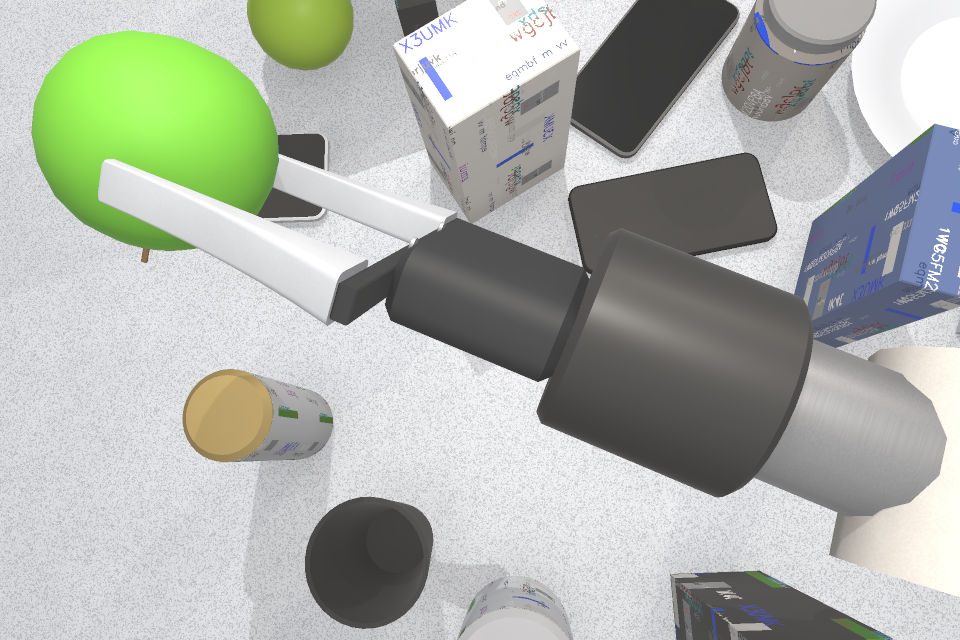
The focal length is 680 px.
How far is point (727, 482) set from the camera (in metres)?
0.214

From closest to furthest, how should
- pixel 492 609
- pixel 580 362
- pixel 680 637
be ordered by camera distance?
pixel 580 362 → pixel 492 609 → pixel 680 637

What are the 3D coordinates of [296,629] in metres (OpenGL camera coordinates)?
(-0.132, -0.223, -0.492)

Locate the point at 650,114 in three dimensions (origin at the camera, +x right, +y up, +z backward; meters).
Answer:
(0.135, 0.162, -0.540)

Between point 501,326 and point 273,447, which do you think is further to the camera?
point 273,447

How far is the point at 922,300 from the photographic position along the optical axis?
36.7 cm

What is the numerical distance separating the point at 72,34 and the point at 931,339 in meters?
0.742

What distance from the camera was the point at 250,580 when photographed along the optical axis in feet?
1.642

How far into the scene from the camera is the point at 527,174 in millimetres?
512

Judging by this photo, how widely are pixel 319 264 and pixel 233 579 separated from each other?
15.56 inches

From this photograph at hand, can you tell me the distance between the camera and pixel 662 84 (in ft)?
1.785

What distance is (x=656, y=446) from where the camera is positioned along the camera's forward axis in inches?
8.45

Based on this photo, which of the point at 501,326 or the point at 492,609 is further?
the point at 492,609

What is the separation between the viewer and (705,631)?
39.1cm

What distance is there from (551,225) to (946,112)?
1.039 feet

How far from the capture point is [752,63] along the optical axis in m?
0.487

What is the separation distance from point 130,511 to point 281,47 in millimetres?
370
